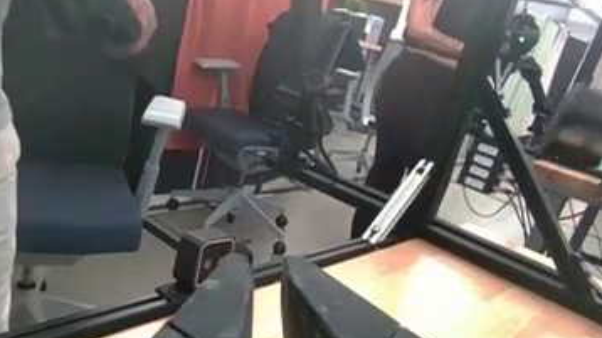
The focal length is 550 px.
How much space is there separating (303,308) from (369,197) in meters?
0.823

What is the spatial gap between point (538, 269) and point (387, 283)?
10.36 inches

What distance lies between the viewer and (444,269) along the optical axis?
0.758 metres

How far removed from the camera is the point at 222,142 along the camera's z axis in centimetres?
200.1

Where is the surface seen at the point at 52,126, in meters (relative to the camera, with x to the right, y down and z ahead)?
(-0.611, -0.106, 1.276)

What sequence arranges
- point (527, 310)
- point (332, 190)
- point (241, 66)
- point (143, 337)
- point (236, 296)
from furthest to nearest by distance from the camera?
point (241, 66), point (332, 190), point (527, 310), point (143, 337), point (236, 296)

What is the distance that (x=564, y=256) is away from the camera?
2.499ft

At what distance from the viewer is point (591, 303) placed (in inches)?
28.84

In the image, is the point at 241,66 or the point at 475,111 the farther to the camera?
the point at 241,66

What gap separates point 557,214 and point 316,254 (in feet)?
1.152

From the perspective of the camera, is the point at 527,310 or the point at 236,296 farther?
the point at 527,310

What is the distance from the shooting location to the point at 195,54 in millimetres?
2305

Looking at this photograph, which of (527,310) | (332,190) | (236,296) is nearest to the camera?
(236,296)

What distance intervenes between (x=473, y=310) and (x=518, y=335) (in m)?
0.052

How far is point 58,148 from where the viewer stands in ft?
4.274

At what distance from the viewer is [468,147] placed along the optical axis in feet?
2.716

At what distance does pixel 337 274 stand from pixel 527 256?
1.086ft

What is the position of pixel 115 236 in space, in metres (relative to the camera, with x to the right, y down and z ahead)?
(-0.402, 0.145, 1.128)

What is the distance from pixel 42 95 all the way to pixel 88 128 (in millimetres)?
138

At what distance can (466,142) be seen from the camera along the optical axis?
2.701 ft

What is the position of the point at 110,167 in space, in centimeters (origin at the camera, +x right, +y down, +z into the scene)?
(-51.3, -0.6, 141.2)

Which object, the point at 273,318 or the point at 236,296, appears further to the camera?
the point at 273,318

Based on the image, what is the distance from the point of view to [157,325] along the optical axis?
44.2 centimetres
